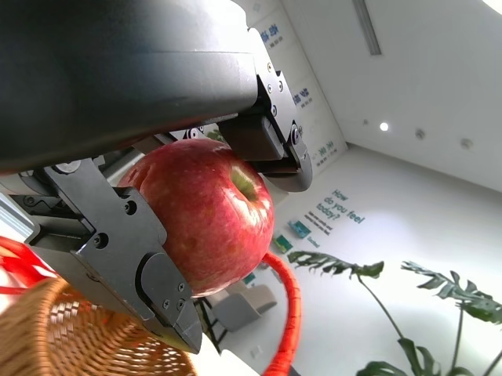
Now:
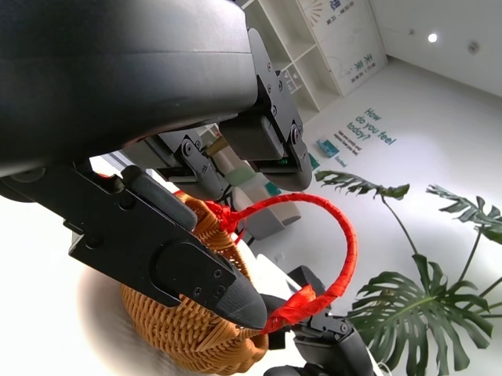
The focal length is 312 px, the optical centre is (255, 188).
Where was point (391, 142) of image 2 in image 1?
[360, 220]
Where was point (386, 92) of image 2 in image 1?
[349, 174]
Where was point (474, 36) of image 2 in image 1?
[419, 123]
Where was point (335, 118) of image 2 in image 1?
[304, 200]
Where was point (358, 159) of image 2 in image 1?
[330, 239]
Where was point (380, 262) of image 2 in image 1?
[364, 350]
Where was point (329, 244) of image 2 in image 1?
[308, 333]
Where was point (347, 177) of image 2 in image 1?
[320, 257]
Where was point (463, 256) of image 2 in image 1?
[450, 338]
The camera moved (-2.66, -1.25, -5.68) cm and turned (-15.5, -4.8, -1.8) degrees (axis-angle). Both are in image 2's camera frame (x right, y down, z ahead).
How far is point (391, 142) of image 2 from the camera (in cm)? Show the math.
In image 1: (360, 220)
Lens distortion: small
Corrected for the turn = (360, 220) rotated by (15.5, 4.8, 1.8) degrees = (391, 138)
Shift in y = 138 - 142 = -4 px, too small to triangulate
Estimated depth ≈ 335.2 cm
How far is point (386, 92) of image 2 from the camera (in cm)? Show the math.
In image 1: (349, 174)
Lens distortion: small
Corrected for the turn = (349, 174) rotated by (15.5, 4.8, 1.8) degrees = (386, 88)
Shift in y = 88 - 92 = -4 px, too small to triangulate
Estimated depth ≈ 380.9 cm
